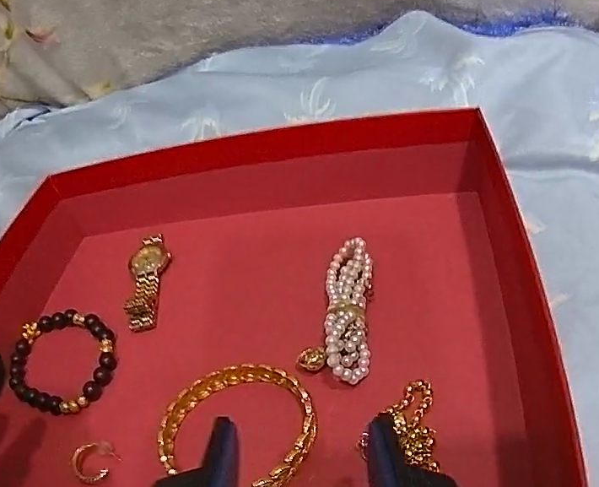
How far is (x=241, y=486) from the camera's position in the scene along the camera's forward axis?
0.163 meters

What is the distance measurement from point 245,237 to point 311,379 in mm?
97

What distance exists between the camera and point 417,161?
0.823 feet

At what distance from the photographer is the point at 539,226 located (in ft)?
0.746

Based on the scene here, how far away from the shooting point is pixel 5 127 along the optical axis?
49.8 centimetres

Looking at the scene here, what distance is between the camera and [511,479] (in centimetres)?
14.4

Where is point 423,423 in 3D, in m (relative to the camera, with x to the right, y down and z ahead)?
(0.043, 0.061, 0.168)

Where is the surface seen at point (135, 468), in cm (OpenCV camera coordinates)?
(-6.3, 8.4, 17.7)

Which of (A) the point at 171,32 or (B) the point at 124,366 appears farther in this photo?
(A) the point at 171,32

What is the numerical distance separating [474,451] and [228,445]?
95 mm

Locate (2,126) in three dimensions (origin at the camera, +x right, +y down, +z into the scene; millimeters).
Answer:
(-323, -137, 500)

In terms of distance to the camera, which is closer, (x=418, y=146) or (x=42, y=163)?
(x=418, y=146)

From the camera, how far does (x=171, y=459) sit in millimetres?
173

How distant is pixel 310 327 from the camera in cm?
21.3

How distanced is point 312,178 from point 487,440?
6.11 inches

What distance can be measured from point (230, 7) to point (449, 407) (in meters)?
0.355

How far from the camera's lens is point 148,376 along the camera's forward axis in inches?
8.32

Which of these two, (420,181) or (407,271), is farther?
(420,181)

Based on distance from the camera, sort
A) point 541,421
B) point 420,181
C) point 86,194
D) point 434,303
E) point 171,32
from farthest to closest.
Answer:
point 171,32, point 86,194, point 420,181, point 434,303, point 541,421

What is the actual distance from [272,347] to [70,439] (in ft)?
0.312

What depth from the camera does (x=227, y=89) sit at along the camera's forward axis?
0.365 m

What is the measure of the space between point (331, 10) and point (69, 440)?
1.141ft

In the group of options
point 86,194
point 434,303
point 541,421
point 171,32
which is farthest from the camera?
point 171,32
